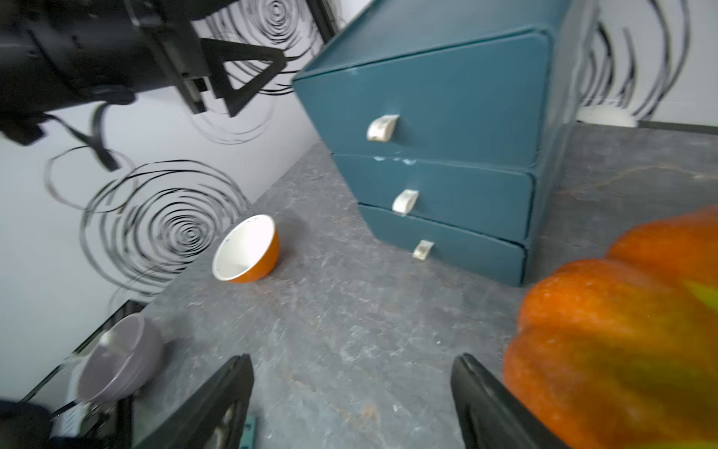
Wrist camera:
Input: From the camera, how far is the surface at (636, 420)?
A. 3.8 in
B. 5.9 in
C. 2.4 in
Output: A. 3.8 in
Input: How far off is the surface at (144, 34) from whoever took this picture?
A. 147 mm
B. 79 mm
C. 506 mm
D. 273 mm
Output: A. 147 mm
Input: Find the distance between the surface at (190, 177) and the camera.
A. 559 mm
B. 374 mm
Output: A. 559 mm
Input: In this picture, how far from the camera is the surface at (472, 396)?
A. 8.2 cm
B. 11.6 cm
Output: A. 8.2 cm
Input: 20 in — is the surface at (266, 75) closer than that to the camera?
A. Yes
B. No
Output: A. Yes
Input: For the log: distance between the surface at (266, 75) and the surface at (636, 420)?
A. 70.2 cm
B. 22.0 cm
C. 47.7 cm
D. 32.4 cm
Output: D. 32.4 cm
